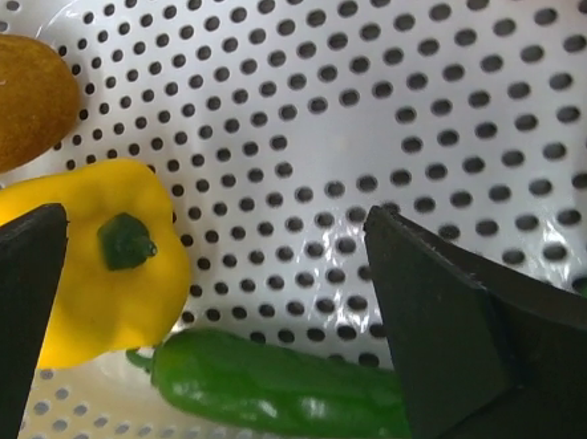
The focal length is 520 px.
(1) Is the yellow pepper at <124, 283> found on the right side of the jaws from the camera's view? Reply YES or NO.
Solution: NO.
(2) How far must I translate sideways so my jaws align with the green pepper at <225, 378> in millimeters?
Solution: 4 right
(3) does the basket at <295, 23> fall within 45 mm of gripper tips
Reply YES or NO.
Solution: NO.
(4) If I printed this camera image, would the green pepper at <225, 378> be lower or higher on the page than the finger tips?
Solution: Lower.
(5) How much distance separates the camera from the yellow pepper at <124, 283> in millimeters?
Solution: 179
